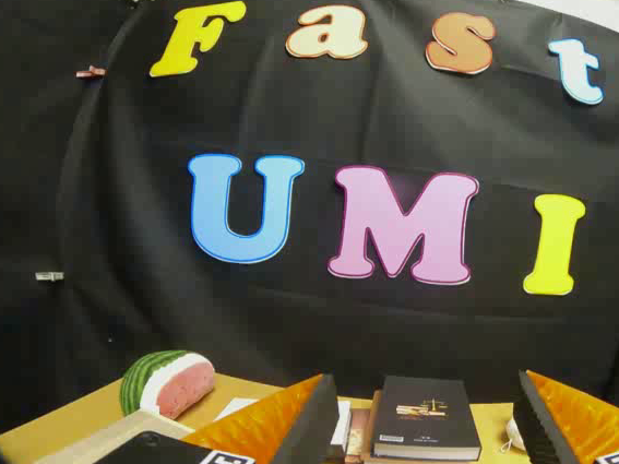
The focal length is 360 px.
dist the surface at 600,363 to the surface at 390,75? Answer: 1207 mm
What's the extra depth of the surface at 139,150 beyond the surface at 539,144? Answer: 253 mm
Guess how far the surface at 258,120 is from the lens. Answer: 981 mm
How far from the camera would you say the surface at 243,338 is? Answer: 994 mm
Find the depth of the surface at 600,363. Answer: 775 mm
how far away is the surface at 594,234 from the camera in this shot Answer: 780 mm
